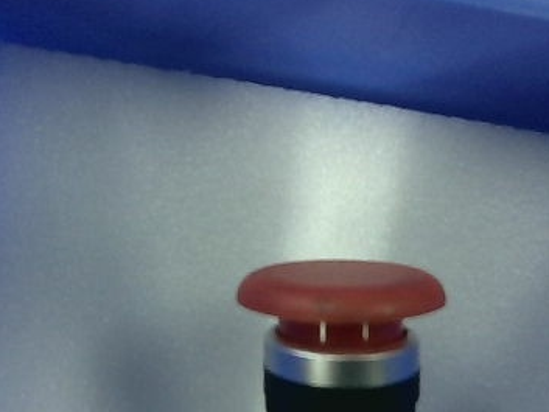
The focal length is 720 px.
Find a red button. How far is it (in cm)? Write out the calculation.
Pixel: (335, 305)
Endpoints: (246, 306), (440, 306)
Apparent size = 440 - 246 = 194 px
Real size ~ 3.9 cm
Distance = focal length * real size / apparent size = 720 * 3.9 / 194 = 14.5 cm
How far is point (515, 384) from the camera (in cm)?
18.2
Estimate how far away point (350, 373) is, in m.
0.136
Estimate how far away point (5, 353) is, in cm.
17.4
